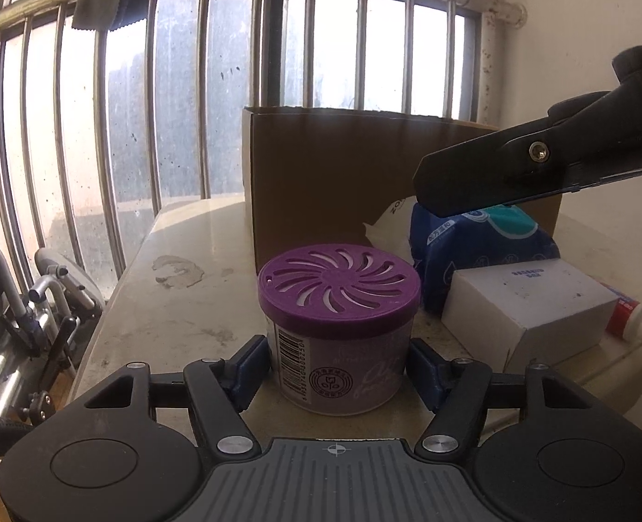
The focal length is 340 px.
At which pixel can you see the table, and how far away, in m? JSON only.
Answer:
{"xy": [190, 301], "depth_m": 0.236}

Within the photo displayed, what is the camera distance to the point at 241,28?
0.690 m

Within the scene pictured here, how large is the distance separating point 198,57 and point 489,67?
31.27 inches

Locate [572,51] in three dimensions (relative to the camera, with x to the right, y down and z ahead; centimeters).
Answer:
(55.6, -47.5, 51.1)

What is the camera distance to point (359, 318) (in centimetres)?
11.4

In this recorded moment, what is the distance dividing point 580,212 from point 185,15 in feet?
3.380

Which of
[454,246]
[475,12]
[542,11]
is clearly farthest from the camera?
[475,12]

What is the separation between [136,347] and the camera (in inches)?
7.33

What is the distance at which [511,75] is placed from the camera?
0.730m

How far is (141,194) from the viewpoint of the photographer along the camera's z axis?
80.2 centimetres

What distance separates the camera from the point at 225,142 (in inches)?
31.81

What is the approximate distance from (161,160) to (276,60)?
0.380 m

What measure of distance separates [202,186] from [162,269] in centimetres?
60.6

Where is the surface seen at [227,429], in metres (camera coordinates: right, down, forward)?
(-0.021, 0.036, 0.067)

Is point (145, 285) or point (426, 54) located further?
point (426, 54)

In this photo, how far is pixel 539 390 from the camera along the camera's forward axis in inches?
2.80

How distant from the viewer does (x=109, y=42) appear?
0.619m

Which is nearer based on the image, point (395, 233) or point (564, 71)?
point (395, 233)
